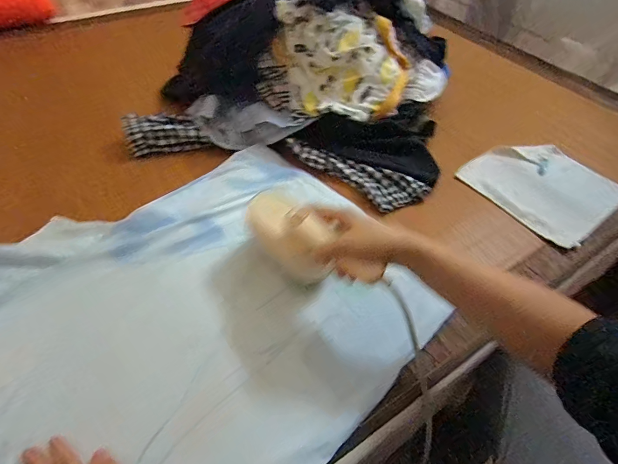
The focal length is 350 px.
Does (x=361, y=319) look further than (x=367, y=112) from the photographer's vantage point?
No

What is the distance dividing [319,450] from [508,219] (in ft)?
1.506

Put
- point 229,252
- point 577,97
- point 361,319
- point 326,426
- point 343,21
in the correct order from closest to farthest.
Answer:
point 326,426 → point 361,319 → point 229,252 → point 343,21 → point 577,97

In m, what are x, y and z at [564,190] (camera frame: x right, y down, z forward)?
(0.486, -0.080, 0.615)

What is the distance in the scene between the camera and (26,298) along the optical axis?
0.495 metres

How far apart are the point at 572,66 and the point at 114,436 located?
6.878 ft

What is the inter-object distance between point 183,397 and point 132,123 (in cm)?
50.1

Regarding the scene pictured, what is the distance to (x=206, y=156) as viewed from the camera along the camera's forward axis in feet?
2.328

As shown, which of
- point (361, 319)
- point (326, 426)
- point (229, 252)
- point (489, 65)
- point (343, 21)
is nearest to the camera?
point (326, 426)

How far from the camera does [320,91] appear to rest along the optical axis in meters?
0.647

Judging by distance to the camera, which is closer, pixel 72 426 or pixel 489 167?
pixel 72 426

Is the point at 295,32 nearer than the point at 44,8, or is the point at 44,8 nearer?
the point at 295,32

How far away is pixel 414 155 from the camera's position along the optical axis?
2.167 ft

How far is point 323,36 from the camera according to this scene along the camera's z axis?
0.610 meters

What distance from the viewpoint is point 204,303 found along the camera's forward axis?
0.518 metres

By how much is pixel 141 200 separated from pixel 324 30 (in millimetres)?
436

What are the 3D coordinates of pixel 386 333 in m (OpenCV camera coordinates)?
(0.103, 0.132, 0.447)

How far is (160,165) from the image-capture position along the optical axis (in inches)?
27.56

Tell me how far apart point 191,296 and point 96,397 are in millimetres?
153

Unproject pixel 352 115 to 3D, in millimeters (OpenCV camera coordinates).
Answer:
(82, -214, 636)

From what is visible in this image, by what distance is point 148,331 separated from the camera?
0.493 m

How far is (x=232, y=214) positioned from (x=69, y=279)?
0.232 m

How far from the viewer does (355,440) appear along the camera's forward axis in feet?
1.276
